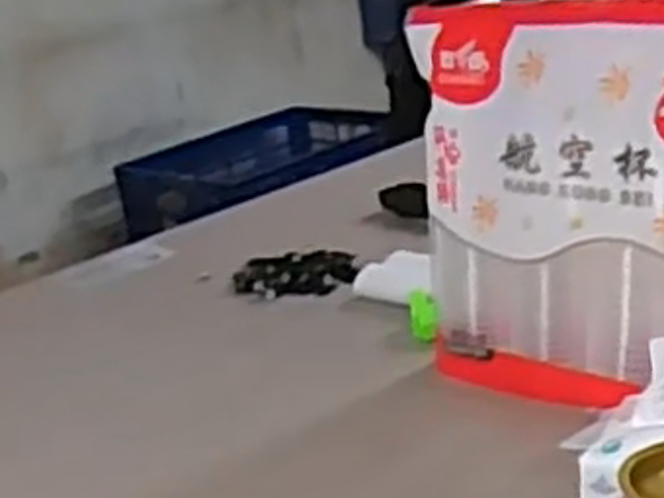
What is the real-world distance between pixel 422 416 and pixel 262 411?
0.14 metres

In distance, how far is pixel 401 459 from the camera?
868 mm

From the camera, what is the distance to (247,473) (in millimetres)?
882

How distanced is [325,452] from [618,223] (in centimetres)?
25.4

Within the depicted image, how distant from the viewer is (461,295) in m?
0.97

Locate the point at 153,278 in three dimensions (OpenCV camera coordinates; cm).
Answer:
(-18.0, 3.0, 131.5)

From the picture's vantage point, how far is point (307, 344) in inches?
43.33

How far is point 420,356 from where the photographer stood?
1030 mm

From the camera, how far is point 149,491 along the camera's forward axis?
34.74 inches

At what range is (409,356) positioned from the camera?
103.8 centimetres

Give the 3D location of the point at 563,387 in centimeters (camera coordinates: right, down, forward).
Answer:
(16.5, 9.9, 91.4)

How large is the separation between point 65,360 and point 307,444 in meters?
0.35

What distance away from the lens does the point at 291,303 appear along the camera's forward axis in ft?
3.87

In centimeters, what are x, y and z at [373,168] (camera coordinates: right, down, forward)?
(4.8, -9.0, 146.9)

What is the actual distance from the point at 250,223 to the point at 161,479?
1.745ft

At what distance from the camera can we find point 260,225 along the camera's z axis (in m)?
1.39

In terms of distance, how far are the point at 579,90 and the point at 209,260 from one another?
1.883 feet

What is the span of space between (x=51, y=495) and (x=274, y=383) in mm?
213
